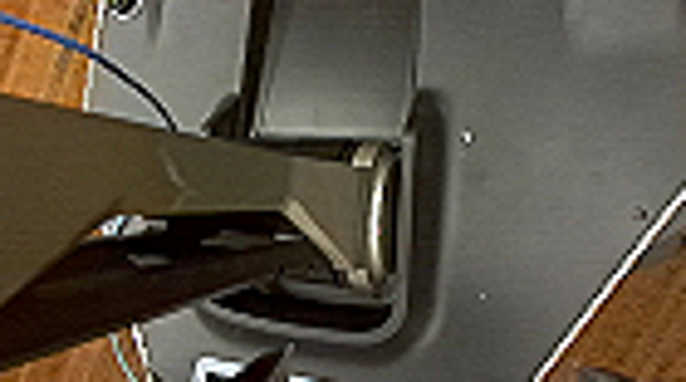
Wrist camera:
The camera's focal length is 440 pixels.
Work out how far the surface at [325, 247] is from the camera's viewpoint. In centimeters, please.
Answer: It's roughly 32.4 centimeters from the lens.
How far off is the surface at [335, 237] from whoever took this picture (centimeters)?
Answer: About 32.5 centimeters.
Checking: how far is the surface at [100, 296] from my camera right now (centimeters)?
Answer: 20.8 centimeters from the camera.
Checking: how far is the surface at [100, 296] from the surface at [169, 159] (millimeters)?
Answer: Just about 78 millimeters.
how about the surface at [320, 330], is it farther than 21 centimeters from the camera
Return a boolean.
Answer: true
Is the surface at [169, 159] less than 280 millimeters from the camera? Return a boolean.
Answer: true
